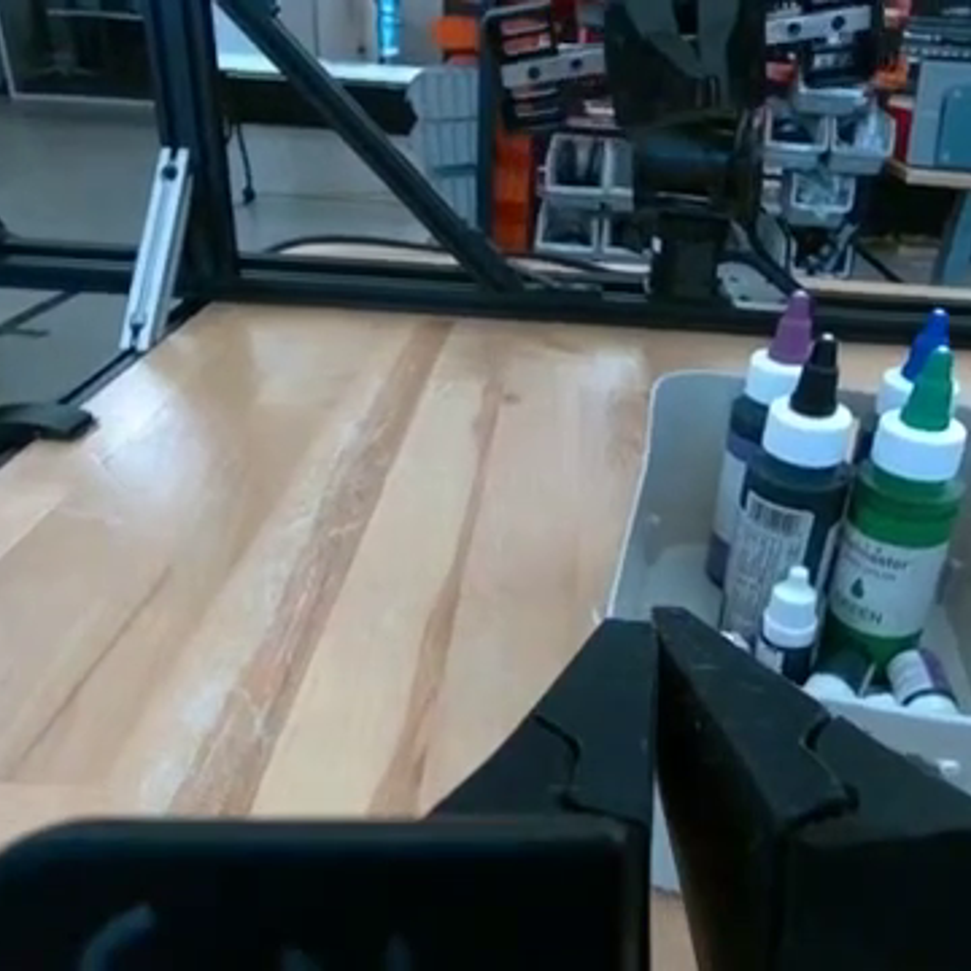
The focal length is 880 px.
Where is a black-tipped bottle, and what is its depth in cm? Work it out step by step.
Position in the image: (797, 473)
Edge pixels: (773, 585), (833, 339)
Span in pixels = √((833 - 773)² + (585 - 339)²) = 253 px
True span ≈ 8.4 cm
Distance = focal length · true span / span in pixels = 880 · 8.4 / 253 = 29.2 cm
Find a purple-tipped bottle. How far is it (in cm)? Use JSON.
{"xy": [772, 365], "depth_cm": 31.7}
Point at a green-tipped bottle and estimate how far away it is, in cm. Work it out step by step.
Position in the image: (904, 503)
Edge pixels: (865, 653), (946, 350)
Span in pixels = √((946 - 865)² + (653 - 350)²) = 314 px
True span ≈ 10.5 cm
Distance = focal length · true span / span in pixels = 880 · 10.5 / 314 = 29.4 cm
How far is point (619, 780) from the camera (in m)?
0.064
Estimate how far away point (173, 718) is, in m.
0.283
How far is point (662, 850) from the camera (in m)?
0.228
